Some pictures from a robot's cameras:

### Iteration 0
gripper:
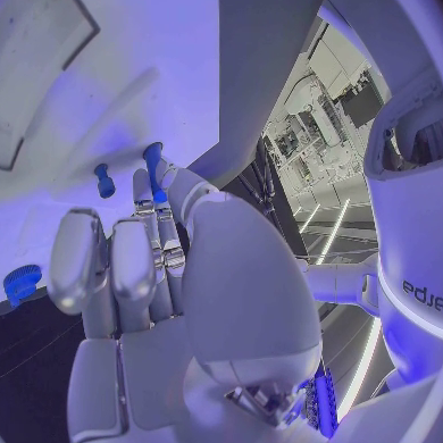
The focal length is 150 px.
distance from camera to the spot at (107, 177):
3.7 inches
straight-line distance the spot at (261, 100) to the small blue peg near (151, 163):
7.4 inches

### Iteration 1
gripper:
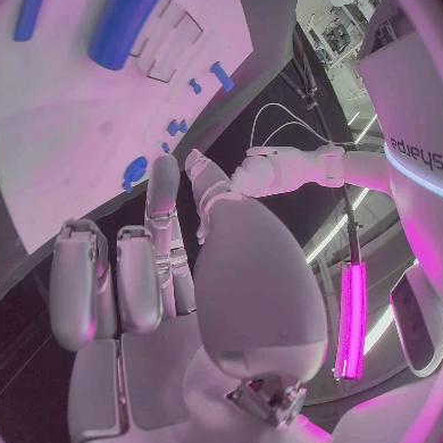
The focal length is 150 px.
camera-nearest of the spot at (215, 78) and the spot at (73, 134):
The spot at (73, 134)
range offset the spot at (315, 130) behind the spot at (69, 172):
19.7 inches
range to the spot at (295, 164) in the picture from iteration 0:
130.1 inches

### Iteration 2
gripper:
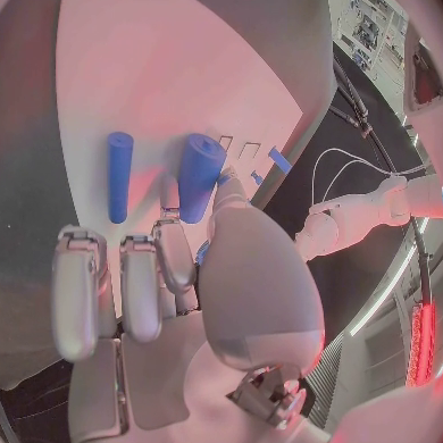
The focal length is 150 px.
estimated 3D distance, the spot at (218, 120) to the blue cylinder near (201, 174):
2.0 inches

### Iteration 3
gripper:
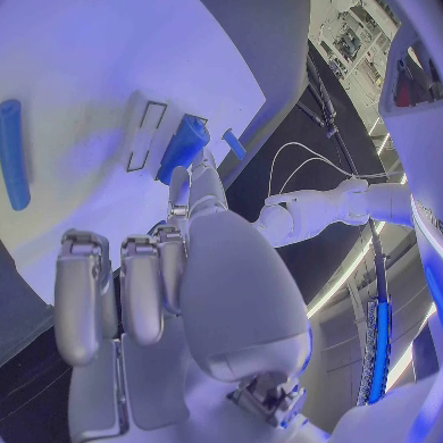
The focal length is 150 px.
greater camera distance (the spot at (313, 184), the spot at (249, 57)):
The spot at (313, 184)
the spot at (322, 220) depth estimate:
15.0 inches

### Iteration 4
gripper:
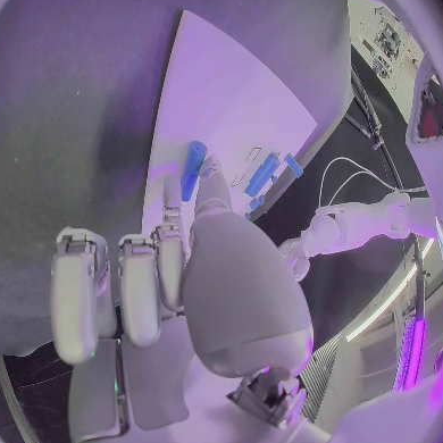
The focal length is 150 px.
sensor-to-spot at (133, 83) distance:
2.2 inches
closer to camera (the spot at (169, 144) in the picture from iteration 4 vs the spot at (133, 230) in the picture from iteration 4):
The spot at (169, 144) in the picture from iteration 4
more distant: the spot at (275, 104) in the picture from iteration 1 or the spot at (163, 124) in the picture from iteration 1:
The spot at (275, 104) in the picture from iteration 1
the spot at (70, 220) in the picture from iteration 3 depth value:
3.8 inches
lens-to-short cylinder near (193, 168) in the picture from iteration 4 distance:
4.8 inches
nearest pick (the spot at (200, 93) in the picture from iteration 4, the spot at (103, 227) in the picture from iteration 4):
The spot at (200, 93) in the picture from iteration 4
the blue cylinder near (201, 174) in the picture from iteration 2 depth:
4.1 inches
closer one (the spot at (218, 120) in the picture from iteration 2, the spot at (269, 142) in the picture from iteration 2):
The spot at (218, 120) in the picture from iteration 2
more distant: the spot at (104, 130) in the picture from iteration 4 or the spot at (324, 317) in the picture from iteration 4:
The spot at (324, 317) in the picture from iteration 4
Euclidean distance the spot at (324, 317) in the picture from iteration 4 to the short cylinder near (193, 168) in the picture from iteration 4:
48.7 inches
